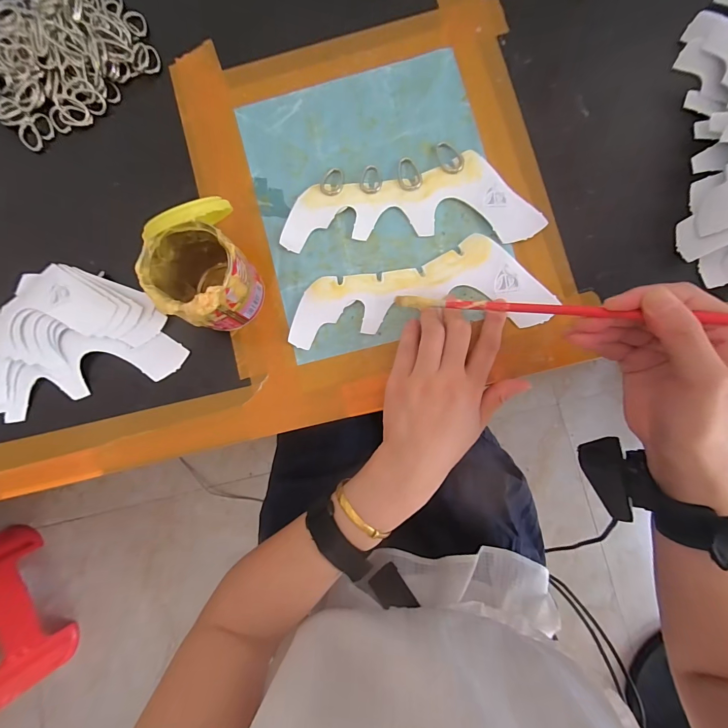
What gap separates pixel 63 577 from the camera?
0.97 m

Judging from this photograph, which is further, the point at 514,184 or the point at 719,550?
the point at 514,184

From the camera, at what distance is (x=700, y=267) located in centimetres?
29.7

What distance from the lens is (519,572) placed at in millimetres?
385

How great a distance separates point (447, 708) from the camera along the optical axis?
21.7 cm

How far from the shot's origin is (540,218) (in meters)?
0.30

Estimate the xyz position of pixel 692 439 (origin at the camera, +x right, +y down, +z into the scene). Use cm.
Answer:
(19.2, 4.4, 20.7)

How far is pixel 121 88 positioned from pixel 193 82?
69mm

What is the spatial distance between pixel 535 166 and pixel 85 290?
1.305 feet

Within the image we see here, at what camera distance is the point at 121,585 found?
0.97 m

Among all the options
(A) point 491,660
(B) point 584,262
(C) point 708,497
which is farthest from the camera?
(B) point 584,262

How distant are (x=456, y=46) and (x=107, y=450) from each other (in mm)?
475

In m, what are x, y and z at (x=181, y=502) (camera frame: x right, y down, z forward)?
(-0.511, 0.387, 0.994)

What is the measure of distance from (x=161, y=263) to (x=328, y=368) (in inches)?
5.89

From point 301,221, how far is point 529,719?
15.12 inches

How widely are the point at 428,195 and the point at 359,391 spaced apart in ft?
0.59

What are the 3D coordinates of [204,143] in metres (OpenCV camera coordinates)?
(-0.146, -0.202, 0.326)

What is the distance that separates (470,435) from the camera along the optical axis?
0.28 m

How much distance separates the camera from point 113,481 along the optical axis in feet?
3.30

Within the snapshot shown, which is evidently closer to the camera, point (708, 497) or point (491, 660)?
point (708, 497)

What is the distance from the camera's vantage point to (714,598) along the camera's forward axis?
257 mm

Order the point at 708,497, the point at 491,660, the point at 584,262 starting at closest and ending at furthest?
the point at 708,497, the point at 491,660, the point at 584,262

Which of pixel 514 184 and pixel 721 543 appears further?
pixel 514 184
